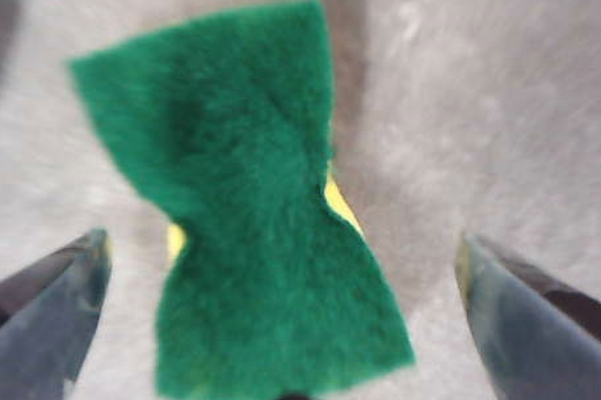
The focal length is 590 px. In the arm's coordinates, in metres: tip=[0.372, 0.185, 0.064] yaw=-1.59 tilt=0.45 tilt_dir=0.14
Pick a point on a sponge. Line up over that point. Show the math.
Sponge: pixel (249, 211)
Going straight down, the gripper lands at: (288, 235)
Gap right in the picture: about -0.010 m
Gap up in the picture: about 0.007 m
Picture right, in the arm's axes = (cos(yaw), sin(yaw)) = (cos(-1.59), sin(-1.59)) = (-0.019, -1.000)
Picture up, in the arm's axes = (-sin(yaw), cos(yaw)) = (1.000, -0.019)
Move = gap right * picture right + gap up * picture up = -0.010 * (-0.019, -1.000) + 0.007 * (1.000, -0.019) = (0.007, 0.010) m
Target = tip + move = (0.372, 0.185) + (0.007, 0.010) = (0.379, 0.195) m
Distance to move = sqrt(0.007^2 + 0.010^2) = 0.012 m
Lined up before the move (within 0.02 m)? 0.012 < 0.02, so yes
